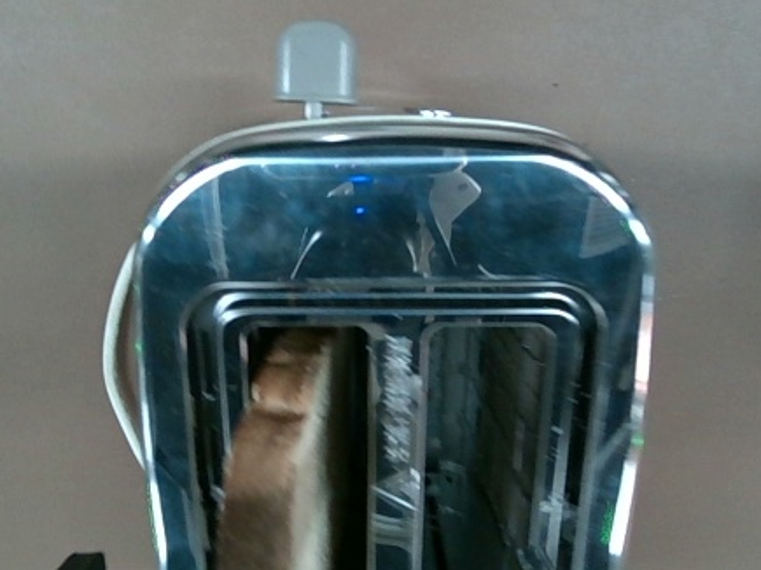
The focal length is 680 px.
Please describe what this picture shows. The picture shows a shiny metal toaster seen from above on a plain brownish surface, with bread in its left slot and its right slot empty.
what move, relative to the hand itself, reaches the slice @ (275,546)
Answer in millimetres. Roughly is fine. left by 9 mm, up by 4 mm, forward by 1 mm
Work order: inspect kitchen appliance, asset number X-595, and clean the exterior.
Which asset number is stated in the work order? The asset number stated in the work order is X-595.
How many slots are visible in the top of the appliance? Two slots.
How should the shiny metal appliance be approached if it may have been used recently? Avoid touching its hot metal surfaces.
